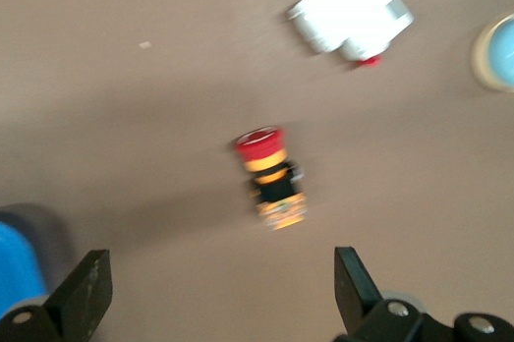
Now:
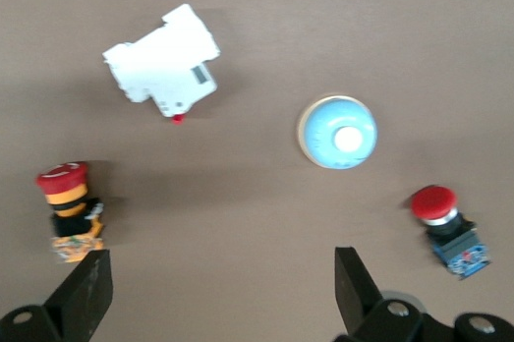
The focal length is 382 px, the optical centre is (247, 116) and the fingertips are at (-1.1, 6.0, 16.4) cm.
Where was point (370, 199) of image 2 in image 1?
out of view
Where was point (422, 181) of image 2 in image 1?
out of view
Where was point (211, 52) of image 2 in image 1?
out of view
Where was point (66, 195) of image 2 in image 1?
[267, 160]
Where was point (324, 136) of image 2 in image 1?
out of view
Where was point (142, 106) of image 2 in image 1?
[329, 57]
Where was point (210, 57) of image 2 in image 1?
out of view
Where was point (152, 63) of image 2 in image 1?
[348, 5]
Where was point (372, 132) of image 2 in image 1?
out of view
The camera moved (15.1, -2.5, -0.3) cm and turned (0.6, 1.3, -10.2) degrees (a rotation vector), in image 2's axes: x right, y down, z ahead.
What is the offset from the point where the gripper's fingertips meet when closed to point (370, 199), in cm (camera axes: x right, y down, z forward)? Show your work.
Same point in image 1: out of view, so can't triangulate
Depth by eye ≈ 34.6 cm
Right of the camera = (x - centre x) × depth / focal length = (370 - 247) × 34.6 / 382 = 11.1 cm
Down from the camera = (y - centre y) × depth / focal length = (199 - 116) × 34.6 / 382 = 7.5 cm
From the fingertips = (right, down, depth) - fingertips = (11.1, 7.5, 34.6) - (-1.1, 6.0, 16.4) = (12.2, 1.5, 18.2) cm
Would the fingertips close on that exact spot? no
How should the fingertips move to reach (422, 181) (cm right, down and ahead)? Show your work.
Same point in image 1: out of view, so can't triangulate
Depth by eye ≈ 34.6 cm
Right of the camera = (x - centre x) × depth / focal length = (422 - 247) × 34.6 / 382 = 15.9 cm
Down from the camera = (y - centre y) × depth / focal length = (181 - 116) × 34.6 / 382 = 5.9 cm
From the fingertips = (right, down, depth) - fingertips = (15.9, 5.9, 34.6) - (-1.1, 6.0, 16.4) = (17.0, -0.1, 18.2) cm
Would the fingertips close on that exact spot? no
